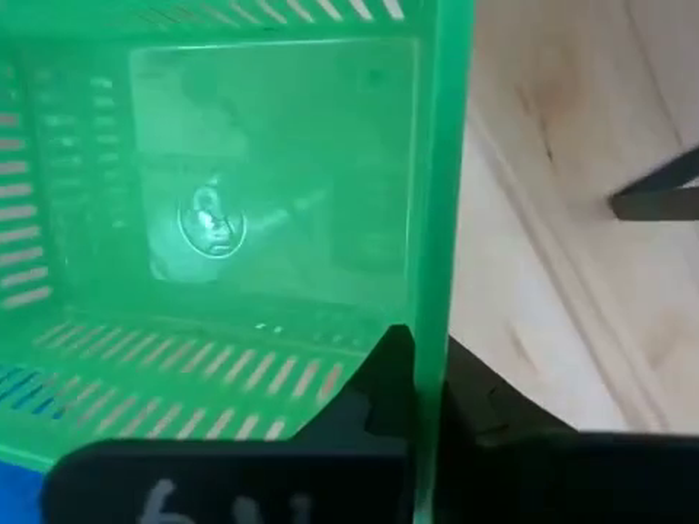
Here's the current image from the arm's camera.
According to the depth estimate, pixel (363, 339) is 21 cm from the camera.
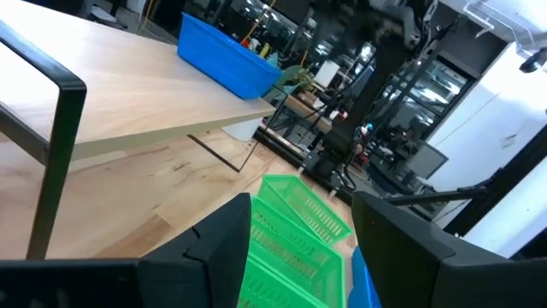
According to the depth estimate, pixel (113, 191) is 32 cm from the camera.
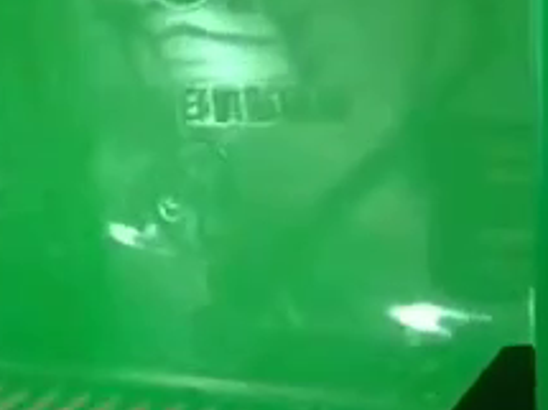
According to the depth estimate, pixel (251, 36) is 21 cm from the camera.
